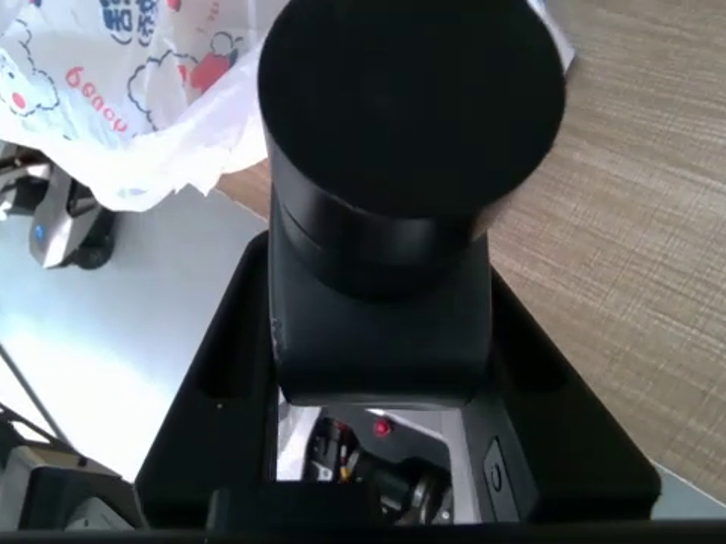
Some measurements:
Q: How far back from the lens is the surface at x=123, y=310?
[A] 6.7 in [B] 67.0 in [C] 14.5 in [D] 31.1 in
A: B
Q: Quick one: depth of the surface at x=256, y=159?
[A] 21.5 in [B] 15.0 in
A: B
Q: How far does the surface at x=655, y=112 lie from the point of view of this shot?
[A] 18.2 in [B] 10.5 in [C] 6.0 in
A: B
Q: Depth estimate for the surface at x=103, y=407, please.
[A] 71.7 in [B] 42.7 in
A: A
